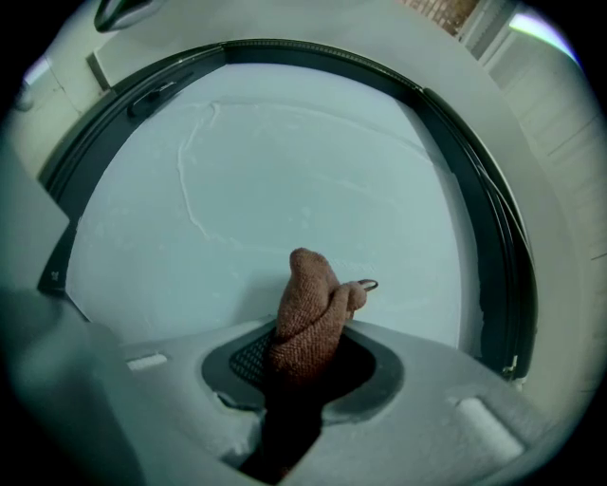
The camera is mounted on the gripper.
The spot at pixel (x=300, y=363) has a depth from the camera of 6.3 centimetres.
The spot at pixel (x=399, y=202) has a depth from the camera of 16.7 centimetres.
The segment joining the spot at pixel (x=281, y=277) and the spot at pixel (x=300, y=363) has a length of 6.8 centimetres.
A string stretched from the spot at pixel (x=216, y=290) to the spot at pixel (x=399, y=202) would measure 23.0 centimetres.
